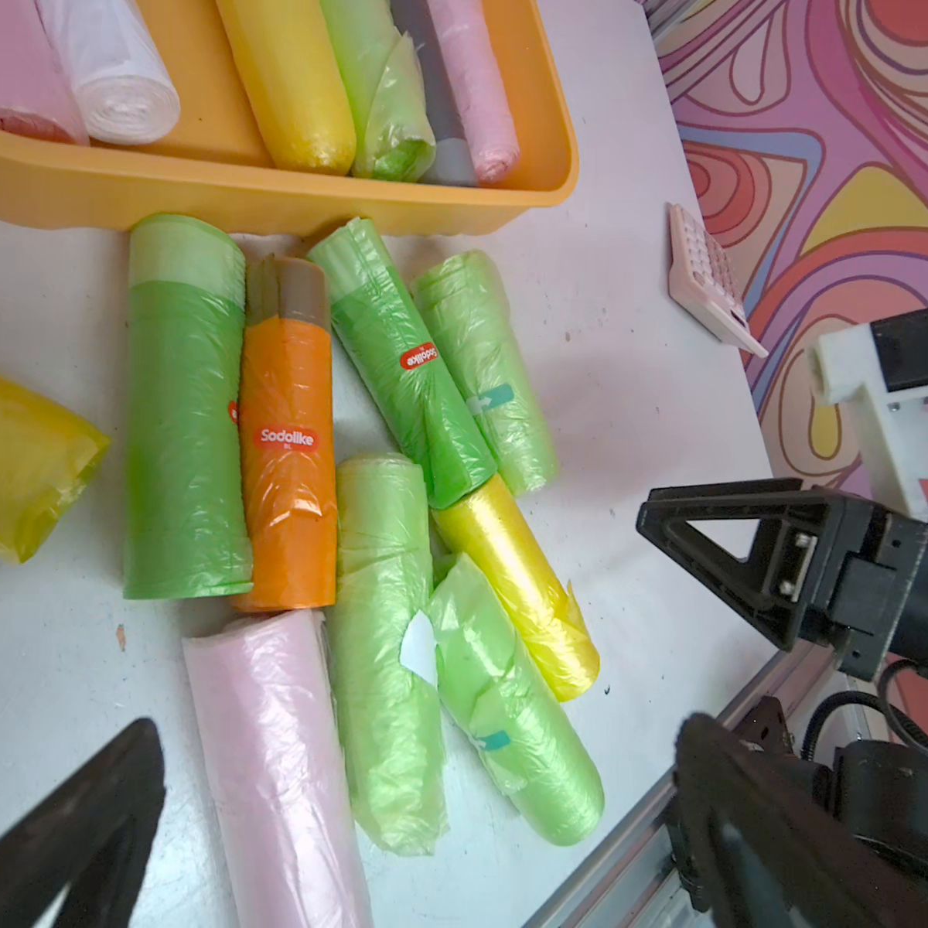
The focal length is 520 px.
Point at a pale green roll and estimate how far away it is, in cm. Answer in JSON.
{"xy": [501, 704], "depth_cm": 25.8}
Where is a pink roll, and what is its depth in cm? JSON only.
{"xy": [259, 681], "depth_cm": 19.4}
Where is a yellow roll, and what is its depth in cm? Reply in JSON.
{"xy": [486, 530], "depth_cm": 28.2}
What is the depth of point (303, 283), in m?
0.238
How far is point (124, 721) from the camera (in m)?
0.204
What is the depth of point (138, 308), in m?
0.211
